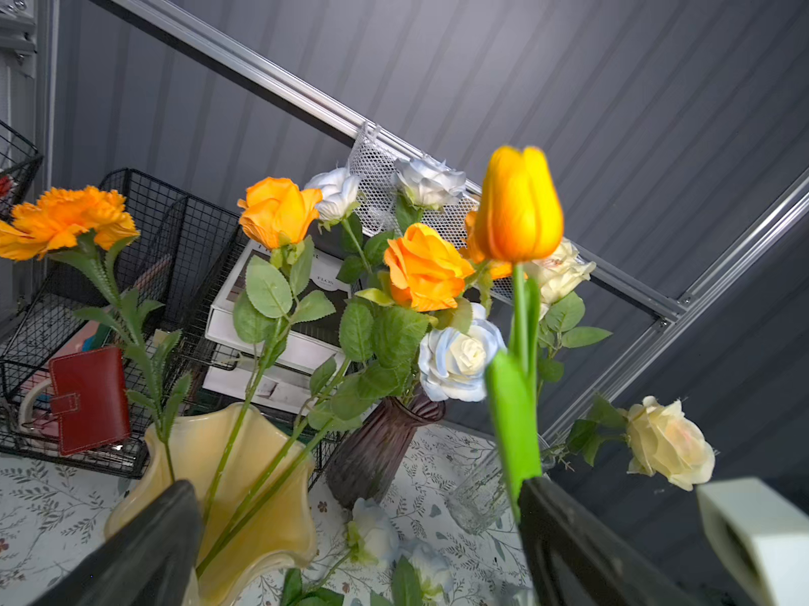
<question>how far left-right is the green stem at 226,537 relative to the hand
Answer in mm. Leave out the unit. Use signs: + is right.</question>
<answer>-113</answer>
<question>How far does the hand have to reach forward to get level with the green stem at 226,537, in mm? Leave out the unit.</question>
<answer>116</answer>
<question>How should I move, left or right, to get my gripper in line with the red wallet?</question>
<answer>left</answer>
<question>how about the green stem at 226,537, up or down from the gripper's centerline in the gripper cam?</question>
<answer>down</answer>
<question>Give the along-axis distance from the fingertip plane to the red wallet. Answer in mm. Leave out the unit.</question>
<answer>238</answer>
